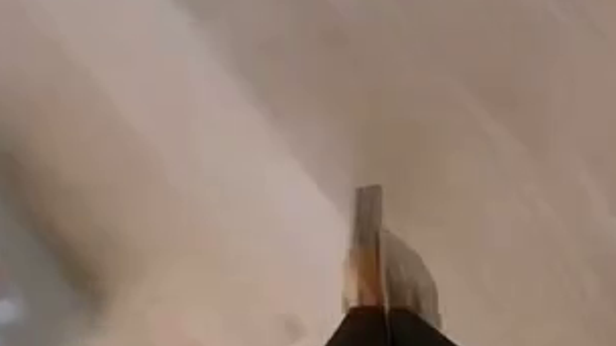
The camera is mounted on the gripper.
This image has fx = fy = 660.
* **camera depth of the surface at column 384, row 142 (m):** 0.278
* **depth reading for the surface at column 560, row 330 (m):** 0.291
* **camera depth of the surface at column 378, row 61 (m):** 0.272
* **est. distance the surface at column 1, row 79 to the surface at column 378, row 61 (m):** 0.160
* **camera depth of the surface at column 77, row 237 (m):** 0.298
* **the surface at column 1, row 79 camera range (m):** 0.285
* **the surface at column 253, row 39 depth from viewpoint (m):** 0.274
